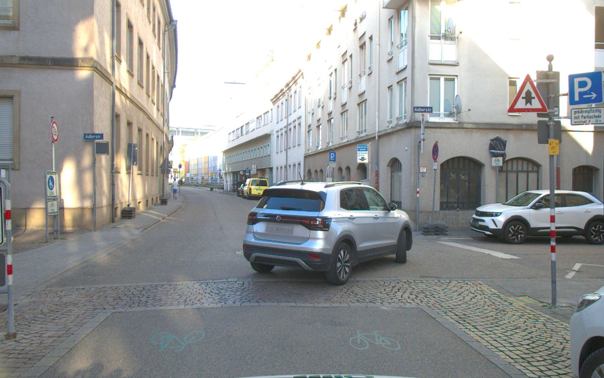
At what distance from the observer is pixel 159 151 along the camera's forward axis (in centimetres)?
3488

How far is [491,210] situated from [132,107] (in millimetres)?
16101

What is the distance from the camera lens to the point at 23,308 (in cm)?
687

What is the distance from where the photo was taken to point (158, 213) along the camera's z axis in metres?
25.6

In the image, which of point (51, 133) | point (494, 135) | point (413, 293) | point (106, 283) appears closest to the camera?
point (413, 293)

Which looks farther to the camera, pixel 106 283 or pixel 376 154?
pixel 376 154

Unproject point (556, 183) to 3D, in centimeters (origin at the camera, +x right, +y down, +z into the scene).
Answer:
(918, -9, 1865)

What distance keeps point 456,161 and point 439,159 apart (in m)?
4.89

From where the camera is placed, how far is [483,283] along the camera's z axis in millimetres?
8506

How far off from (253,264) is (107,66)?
1258 centimetres

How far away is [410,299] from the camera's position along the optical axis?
729 centimetres

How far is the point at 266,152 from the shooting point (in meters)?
56.6

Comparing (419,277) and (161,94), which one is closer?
(419,277)

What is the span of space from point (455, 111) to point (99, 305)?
14049 mm

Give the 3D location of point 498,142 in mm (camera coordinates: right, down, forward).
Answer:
(6730, -1438, 17854)

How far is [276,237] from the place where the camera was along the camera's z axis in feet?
26.3

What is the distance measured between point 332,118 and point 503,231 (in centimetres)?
1708

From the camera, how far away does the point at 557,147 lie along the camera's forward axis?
18.6 m

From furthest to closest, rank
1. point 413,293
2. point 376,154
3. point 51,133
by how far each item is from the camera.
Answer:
point 376,154
point 51,133
point 413,293

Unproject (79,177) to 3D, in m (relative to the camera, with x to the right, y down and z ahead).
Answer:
(-7.32, -0.26, 16.36)

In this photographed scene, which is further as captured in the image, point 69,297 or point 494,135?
point 494,135

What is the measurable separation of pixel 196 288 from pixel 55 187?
828 centimetres

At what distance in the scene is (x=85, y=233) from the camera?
1592 centimetres
